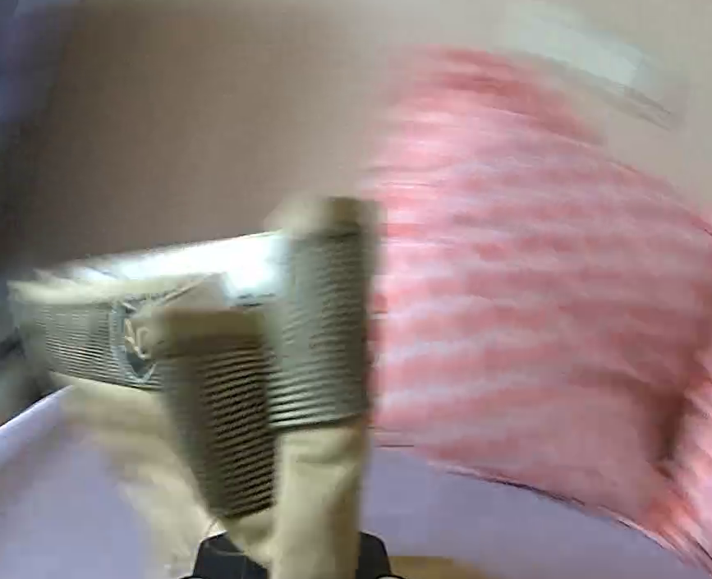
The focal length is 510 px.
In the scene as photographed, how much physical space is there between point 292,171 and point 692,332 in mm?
546

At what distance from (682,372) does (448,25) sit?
1.710ft

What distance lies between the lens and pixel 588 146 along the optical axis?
54.3 cm

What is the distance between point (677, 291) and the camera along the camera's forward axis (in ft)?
1.667

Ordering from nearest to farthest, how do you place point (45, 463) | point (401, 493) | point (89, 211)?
point (45, 463)
point (401, 493)
point (89, 211)

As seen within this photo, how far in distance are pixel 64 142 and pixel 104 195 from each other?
4.48 inches

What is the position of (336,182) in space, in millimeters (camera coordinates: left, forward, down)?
(23, 637, -137)

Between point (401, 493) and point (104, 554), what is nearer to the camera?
point (104, 554)

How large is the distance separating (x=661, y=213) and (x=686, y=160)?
0.417 ft

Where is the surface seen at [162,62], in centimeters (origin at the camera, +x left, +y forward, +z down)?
(25.4, 61.5, -32.5)

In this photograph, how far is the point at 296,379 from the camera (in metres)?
0.076

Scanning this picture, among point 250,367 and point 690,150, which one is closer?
point 250,367

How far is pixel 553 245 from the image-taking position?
0.503m

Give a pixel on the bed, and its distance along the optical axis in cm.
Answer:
(515, 531), 38.8 cm

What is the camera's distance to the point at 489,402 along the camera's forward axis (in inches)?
17.81

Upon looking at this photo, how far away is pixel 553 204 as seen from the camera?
511mm

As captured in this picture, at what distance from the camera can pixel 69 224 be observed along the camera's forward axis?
2.262 feet

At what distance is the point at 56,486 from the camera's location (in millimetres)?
237

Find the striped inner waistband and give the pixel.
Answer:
[296, 343]

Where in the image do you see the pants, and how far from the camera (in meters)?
[313,557], 0.069 meters
